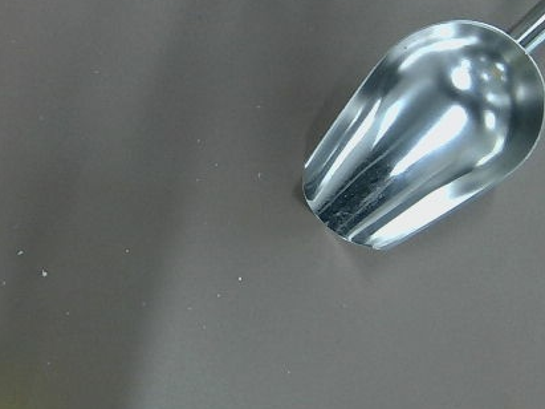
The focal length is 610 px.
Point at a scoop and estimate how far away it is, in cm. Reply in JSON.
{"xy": [443, 118], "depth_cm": 35.6}
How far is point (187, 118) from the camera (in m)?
0.381
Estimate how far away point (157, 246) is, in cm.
37.1
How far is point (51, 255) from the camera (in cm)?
36.9
